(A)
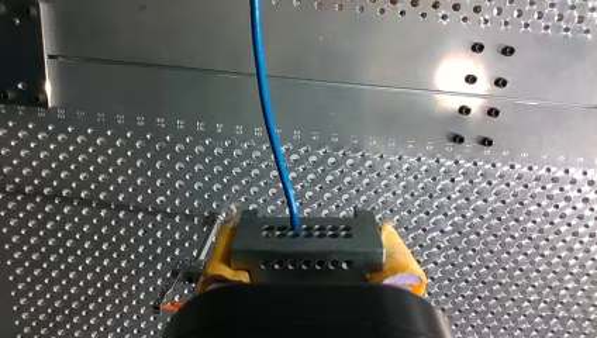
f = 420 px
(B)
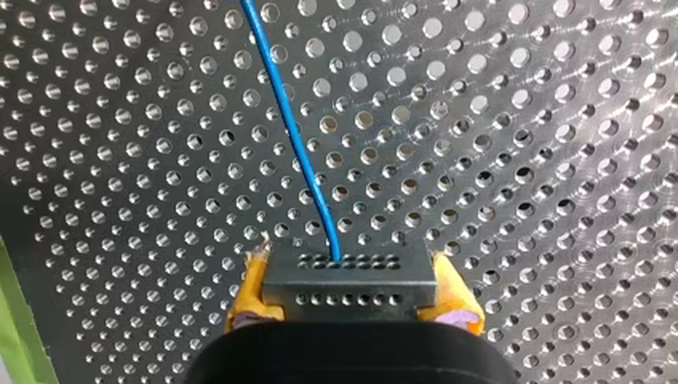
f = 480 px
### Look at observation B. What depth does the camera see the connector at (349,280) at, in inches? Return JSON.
{"answer_in": 4.4}

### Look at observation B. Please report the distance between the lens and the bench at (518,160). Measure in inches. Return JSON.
{"answer_in": 10.0}

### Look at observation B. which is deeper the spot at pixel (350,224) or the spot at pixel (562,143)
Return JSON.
{"answer": "spot at pixel (350,224)"}

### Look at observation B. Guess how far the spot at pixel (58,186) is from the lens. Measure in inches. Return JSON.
{"answer_in": 12.2}

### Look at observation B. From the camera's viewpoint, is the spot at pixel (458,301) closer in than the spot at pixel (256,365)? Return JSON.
{"answer": false}

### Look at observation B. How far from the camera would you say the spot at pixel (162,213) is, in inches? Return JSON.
{"answer_in": 11.9}

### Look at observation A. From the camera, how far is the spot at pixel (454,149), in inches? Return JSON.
{"answer_in": 17.5}

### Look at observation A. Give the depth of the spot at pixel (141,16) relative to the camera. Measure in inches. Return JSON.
{"answer_in": 15.9}

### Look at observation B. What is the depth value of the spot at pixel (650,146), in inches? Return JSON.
{"answer_in": 9.5}

